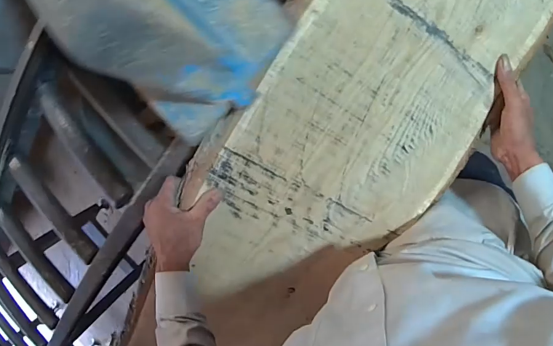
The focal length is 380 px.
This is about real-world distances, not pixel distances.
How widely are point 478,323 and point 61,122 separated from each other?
755mm

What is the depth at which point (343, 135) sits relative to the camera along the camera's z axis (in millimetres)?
481

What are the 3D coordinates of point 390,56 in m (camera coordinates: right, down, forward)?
(0.135, -0.140, 0.423)

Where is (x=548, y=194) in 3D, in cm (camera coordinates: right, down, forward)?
(34.2, 4.0, 39.3)

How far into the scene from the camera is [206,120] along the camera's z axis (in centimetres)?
40.6

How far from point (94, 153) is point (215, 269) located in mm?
312

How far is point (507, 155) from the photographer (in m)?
0.437

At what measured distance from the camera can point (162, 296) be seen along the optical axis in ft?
1.695

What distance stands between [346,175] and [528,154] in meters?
0.252

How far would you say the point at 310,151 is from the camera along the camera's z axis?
1.616ft

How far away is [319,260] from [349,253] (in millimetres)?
50

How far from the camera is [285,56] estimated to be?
0.423 meters

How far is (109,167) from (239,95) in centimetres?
42.7

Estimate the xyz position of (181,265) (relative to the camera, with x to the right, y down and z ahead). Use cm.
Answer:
(-14.0, 13.4, 52.5)

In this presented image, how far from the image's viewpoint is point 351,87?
44.6 centimetres

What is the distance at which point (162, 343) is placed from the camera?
1.558 ft

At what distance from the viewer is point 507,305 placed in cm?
24.8
